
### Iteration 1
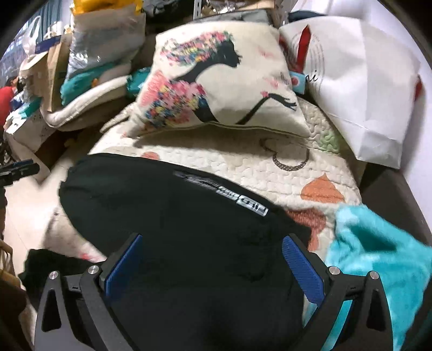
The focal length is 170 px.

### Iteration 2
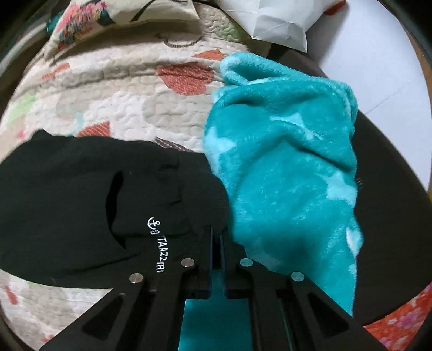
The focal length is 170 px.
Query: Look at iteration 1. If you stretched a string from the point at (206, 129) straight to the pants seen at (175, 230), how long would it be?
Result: 23.8 centimetres
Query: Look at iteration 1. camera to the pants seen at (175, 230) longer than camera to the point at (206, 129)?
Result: no

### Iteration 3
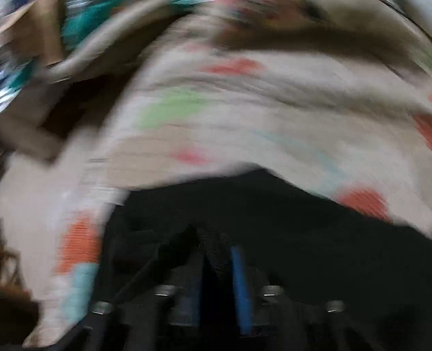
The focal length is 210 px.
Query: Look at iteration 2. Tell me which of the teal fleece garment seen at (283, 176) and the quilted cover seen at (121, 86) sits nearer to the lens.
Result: the teal fleece garment
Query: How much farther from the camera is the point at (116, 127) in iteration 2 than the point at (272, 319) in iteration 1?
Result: 4.6 centimetres
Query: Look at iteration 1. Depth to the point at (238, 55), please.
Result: 25.4 centimetres
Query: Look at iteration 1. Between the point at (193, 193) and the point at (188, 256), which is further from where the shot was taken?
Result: the point at (193, 193)
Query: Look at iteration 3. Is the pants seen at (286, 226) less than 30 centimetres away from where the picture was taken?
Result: yes
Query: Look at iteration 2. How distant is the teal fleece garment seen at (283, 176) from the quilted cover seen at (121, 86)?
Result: 27.4 centimetres
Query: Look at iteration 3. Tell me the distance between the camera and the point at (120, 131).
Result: 27.7 centimetres
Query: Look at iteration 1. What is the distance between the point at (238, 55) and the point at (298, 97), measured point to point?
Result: 22.2 centimetres
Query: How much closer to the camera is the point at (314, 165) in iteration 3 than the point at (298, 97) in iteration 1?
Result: 18.3 centimetres
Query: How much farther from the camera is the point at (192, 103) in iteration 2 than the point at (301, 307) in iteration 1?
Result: 7.8 centimetres
